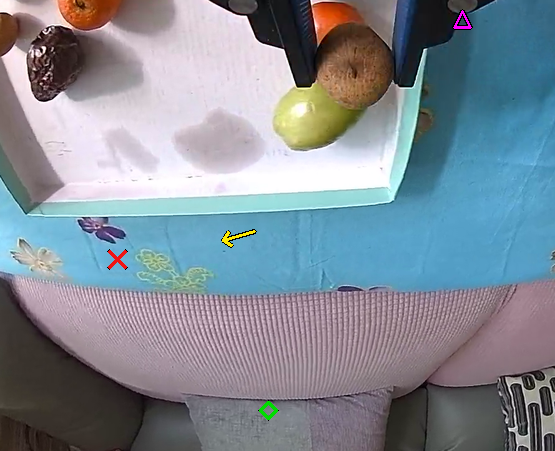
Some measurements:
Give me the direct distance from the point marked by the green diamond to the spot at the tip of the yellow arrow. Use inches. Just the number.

19.3

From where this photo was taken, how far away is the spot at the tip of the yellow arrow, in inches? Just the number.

12.6

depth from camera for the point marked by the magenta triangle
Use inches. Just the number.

6.5

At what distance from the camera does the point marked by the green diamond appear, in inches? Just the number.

26.5

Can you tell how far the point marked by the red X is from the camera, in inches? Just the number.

14.1

